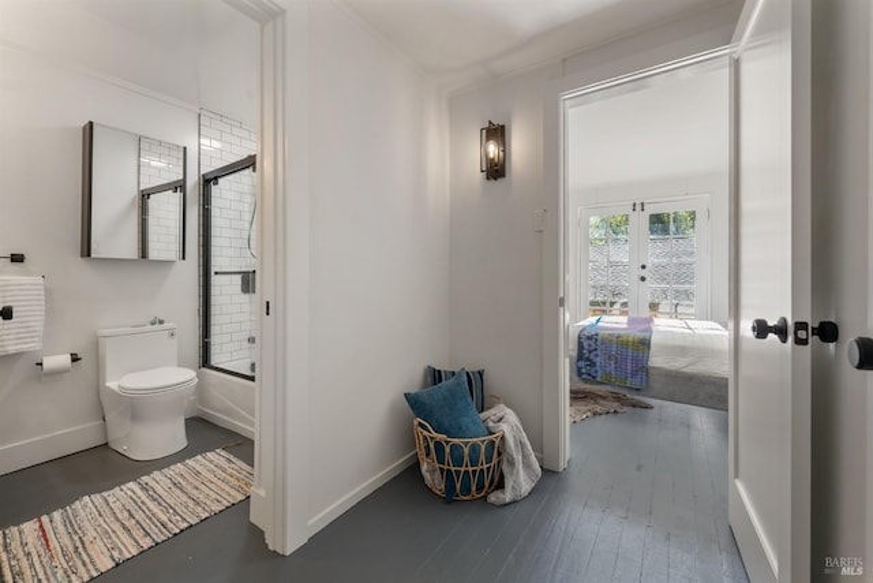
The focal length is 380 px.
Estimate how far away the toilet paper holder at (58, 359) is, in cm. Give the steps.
Endpoints: (35, 365), (82, 358)
Real size ≈ 29.5 cm
Size in the image = √((82 − 35)² + (365 − 358)²) = 48 px
Depth = focal length × real size / size in the image = 380 × 29.5 / 48 = 233.5 cm
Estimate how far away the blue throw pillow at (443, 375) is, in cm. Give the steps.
Endpoints: (424, 383), (484, 383)
Real size ≈ 36.9 cm
Size in the image = 484 − 424 = 60 px
Depth = focal length × real size / size in the image = 380 × 36.9 / 60 = 233.7 cm
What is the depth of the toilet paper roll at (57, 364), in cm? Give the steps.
Endpoints: (38, 364), (75, 359)
Real size ≈ 22.3 cm
Size in the image = √((75 − 38)² + (364 − 359)²) = 37 px
Depth = focal length × real size / size in the image = 380 × 22.3 / 37 = 229.0 cm
